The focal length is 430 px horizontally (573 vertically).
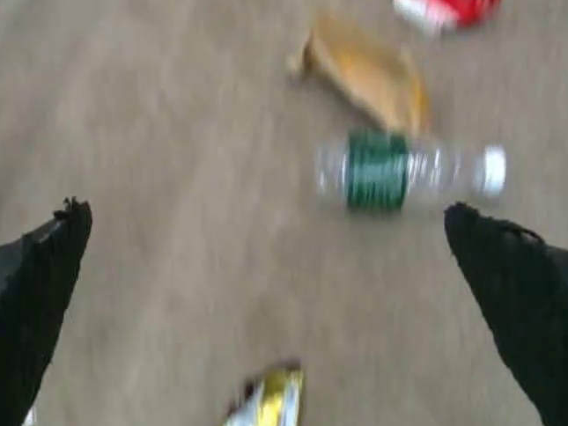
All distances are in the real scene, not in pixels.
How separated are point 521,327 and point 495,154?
0.413 meters

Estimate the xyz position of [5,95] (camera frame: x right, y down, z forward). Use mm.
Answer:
(-446, -142, 637)

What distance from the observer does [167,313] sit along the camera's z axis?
0.450 m

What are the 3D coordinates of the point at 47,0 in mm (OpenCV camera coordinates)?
(-424, -287, 723)

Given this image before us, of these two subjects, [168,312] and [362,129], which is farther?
[362,129]

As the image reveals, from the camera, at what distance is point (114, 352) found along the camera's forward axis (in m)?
0.440

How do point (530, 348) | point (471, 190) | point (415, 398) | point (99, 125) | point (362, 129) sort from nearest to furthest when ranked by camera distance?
1. point (530, 348)
2. point (415, 398)
3. point (471, 190)
4. point (362, 129)
5. point (99, 125)

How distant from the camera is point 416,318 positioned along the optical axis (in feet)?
1.363

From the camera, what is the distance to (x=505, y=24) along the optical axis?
54.4 cm

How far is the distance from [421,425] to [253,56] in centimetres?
39.5

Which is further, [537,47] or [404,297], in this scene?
[537,47]

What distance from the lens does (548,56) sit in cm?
51.5

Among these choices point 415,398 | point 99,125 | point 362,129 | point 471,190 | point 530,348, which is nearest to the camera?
point 530,348

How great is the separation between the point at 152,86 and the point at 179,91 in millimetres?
44

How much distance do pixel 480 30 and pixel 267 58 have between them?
259 millimetres

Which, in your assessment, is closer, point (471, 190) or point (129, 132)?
point (471, 190)

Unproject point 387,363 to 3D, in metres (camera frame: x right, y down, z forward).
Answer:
(0.092, 0.103, 0.403)

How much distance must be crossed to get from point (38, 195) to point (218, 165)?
0.834ft

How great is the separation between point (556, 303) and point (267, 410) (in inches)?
12.34

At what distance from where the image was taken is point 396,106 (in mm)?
472

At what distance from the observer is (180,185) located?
51.6 cm

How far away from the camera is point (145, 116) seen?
0.571 metres

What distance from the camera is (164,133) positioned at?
55.5 centimetres
